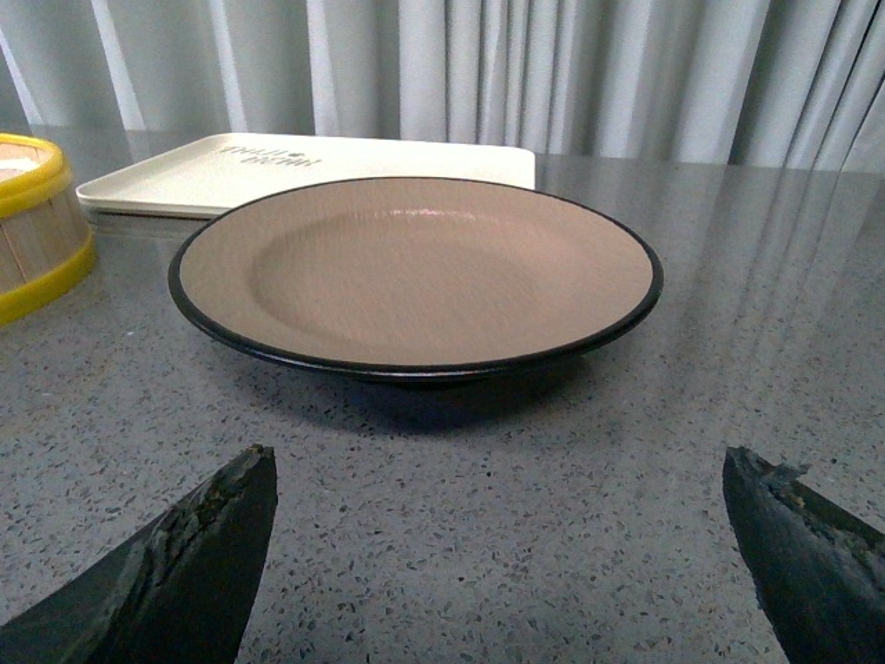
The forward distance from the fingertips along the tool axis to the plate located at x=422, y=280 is 20 centimetres.
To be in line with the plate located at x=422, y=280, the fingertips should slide 2 centimetres to the left.
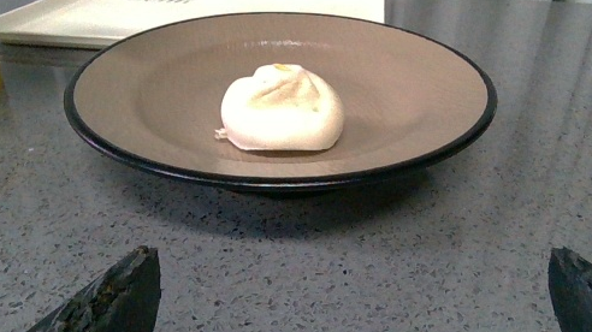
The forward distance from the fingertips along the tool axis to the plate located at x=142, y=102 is 16 centimetres.
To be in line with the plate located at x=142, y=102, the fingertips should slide 9 centimetres to the left.
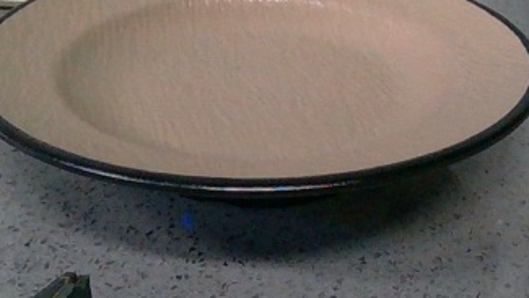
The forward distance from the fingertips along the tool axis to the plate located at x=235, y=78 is 20 centimetres.
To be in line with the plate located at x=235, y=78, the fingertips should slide 3 centimetres to the left.
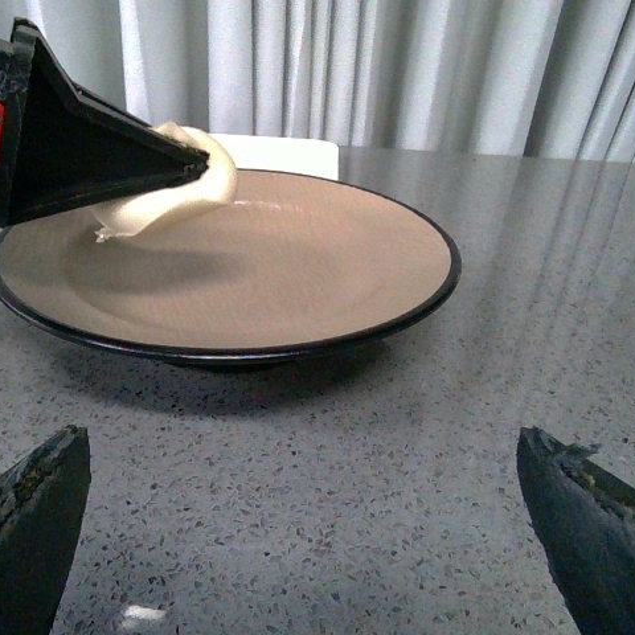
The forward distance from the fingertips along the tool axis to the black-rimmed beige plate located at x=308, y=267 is 19 centimetres.
